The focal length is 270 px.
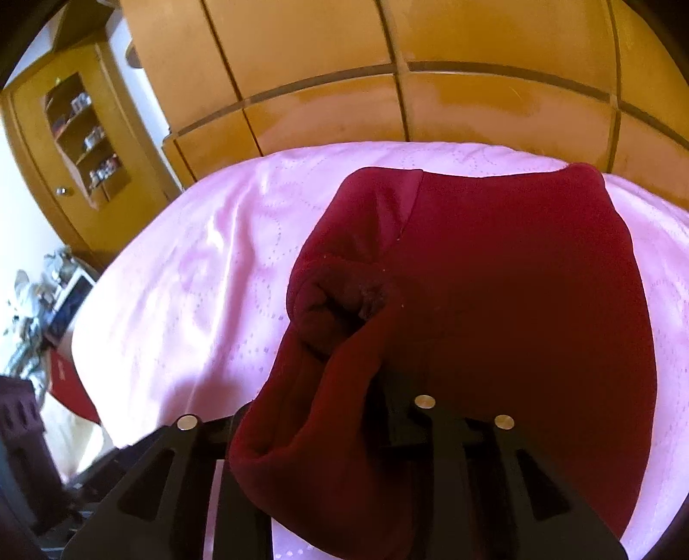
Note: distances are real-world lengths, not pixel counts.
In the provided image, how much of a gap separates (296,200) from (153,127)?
1778 mm

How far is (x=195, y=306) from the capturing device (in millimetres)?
241

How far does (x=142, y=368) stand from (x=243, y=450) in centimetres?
22.4

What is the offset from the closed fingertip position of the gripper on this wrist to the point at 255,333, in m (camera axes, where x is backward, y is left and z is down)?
(-0.077, 0.073, 0.001)

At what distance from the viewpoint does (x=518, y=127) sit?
29.3 cm

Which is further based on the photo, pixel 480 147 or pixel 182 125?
pixel 182 125

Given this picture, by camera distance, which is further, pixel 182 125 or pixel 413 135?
pixel 182 125

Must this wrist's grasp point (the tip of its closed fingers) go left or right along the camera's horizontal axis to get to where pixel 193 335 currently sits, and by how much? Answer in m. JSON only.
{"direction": "left", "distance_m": 0.142}

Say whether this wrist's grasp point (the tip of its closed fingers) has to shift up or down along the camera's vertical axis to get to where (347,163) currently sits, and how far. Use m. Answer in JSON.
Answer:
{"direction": "up", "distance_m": 0.210}

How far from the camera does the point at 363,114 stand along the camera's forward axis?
1.339 feet

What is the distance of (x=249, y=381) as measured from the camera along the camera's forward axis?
0.177m

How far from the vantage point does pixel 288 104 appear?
0.432m

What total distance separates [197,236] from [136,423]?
255 millimetres

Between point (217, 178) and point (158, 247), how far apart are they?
19.2 cm

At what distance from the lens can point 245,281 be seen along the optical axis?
0.812 ft

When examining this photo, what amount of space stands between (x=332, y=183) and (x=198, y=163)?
0.605 meters

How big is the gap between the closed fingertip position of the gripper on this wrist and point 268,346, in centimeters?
8.8

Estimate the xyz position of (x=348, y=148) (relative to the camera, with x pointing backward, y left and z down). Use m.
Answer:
(-0.378, -0.006, -0.218)

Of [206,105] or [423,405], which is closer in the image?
[423,405]

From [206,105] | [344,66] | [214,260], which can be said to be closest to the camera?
[214,260]

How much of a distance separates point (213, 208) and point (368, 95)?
1.061 ft

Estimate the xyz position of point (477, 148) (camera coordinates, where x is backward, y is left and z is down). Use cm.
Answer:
(-30.2, -18.8, -19.5)

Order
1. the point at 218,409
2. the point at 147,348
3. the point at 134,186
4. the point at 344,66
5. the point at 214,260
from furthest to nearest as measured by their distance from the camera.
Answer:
1. the point at 134,186
2. the point at 344,66
3. the point at 214,260
4. the point at 147,348
5. the point at 218,409

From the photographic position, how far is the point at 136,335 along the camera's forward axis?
229 millimetres

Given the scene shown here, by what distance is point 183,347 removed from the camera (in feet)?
0.680

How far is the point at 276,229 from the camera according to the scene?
0.290 meters

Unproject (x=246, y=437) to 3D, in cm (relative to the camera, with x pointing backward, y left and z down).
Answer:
(-6.4, 2.8, 4.3)
